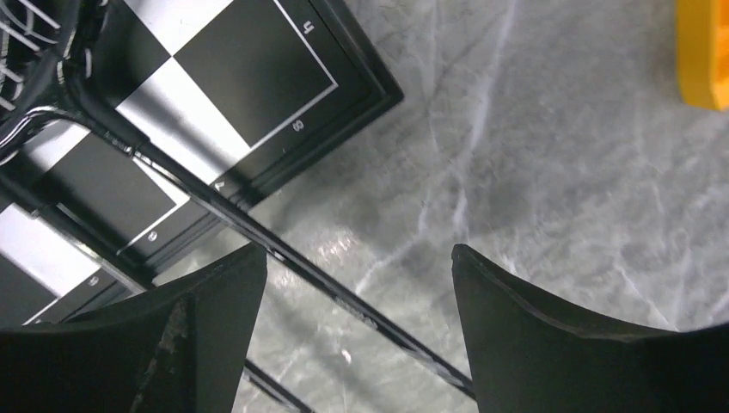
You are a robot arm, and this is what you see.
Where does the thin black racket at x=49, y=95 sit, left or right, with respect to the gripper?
Left.
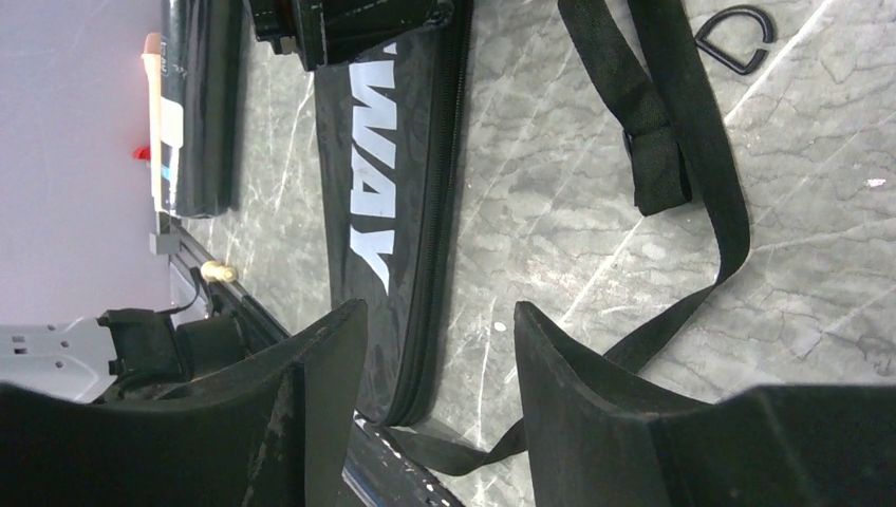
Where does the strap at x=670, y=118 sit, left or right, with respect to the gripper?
Right.
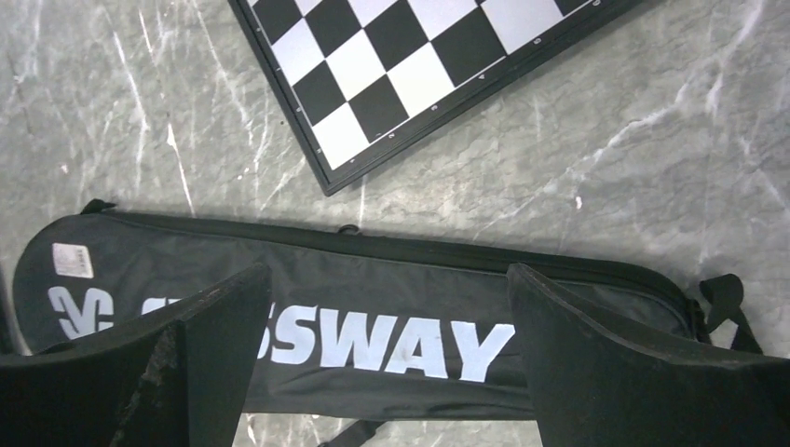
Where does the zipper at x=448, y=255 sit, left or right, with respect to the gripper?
Right.
